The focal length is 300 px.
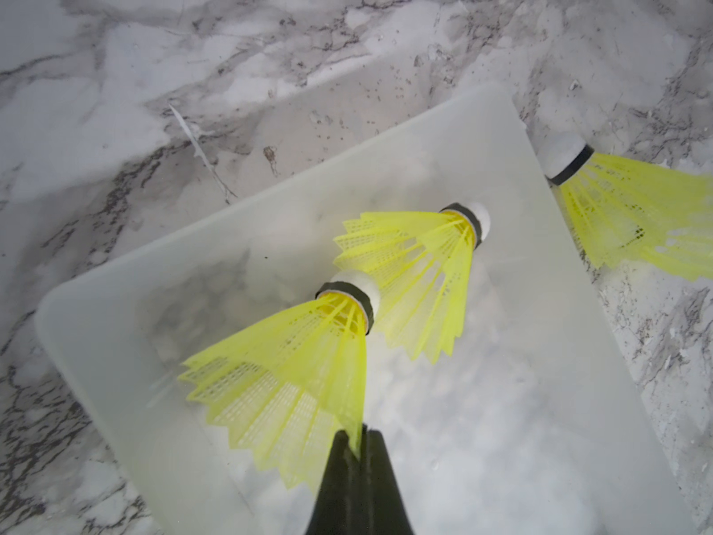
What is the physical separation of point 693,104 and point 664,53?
0.049 m

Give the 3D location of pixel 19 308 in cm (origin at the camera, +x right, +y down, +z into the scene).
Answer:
(-13.0, 1.5, 11.4)

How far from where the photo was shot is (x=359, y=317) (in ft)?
0.411

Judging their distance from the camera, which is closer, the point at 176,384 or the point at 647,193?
the point at 176,384

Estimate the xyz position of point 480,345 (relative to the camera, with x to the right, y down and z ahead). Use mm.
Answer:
(73, 43, 179)

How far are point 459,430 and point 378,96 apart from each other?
18.1cm

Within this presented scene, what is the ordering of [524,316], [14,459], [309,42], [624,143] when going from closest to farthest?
[14,459], [309,42], [524,316], [624,143]

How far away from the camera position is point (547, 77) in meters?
0.212

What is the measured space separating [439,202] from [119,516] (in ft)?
0.666

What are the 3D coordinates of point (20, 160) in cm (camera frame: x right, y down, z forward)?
(-13.3, -4.0, 11.7)

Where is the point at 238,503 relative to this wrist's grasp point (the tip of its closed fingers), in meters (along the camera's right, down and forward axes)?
(-0.052, 0.046, 0.037)

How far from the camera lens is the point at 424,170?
175 mm

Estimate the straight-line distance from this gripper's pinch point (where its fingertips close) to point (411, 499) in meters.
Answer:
0.094

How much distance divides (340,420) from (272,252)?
78 mm

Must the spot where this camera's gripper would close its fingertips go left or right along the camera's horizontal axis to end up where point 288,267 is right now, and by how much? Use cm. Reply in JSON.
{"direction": "left", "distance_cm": 3.2}

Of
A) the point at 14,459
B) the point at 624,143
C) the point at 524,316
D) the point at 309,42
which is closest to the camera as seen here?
the point at 14,459

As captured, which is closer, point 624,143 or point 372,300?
point 372,300

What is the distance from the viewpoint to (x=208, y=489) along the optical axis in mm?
128

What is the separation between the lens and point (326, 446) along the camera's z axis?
5.01 inches

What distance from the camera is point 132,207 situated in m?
0.128

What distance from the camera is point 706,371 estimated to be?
246mm

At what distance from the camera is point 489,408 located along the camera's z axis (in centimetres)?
17.7

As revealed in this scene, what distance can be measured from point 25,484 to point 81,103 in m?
0.142

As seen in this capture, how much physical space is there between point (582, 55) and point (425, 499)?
11.76 inches

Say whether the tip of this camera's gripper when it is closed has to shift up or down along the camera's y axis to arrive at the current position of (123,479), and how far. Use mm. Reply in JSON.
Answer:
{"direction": "down", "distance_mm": 29}

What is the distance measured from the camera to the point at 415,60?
17.9 centimetres

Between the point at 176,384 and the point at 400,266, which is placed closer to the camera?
the point at 176,384
